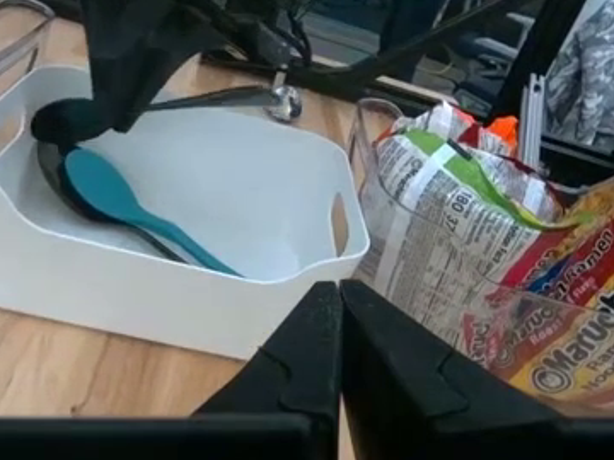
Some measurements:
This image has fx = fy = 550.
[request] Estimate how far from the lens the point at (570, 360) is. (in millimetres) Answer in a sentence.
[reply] The point at (570, 360) lies at roughly 310 millimetres from the camera.
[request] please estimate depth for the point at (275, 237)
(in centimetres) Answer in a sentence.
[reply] Looking through the camera, the point at (275, 237) is about 40.9 centimetres away.
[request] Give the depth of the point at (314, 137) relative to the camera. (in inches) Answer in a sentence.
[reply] Along the camera's viewing axis, the point at (314, 137) is 14.5 inches out.
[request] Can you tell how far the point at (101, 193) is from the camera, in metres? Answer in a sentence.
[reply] The range from the camera to the point at (101, 193) is 0.347 metres.
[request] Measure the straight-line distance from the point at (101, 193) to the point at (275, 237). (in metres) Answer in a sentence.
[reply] The vector from the point at (101, 193) to the point at (275, 237) has a length of 0.127 metres.
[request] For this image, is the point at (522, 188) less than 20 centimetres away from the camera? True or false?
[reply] False.
